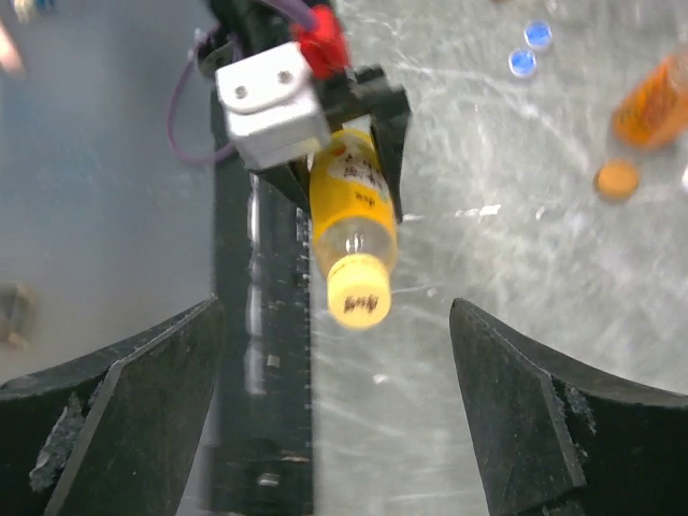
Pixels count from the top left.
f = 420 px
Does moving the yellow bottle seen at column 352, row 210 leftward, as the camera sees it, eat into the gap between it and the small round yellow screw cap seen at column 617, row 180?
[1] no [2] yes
[1] no
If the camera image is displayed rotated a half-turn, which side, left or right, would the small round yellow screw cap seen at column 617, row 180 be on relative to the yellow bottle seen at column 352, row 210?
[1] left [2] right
[1] left
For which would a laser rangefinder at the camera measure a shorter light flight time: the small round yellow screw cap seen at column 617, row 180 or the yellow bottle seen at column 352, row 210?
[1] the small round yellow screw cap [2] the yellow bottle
[2] the yellow bottle
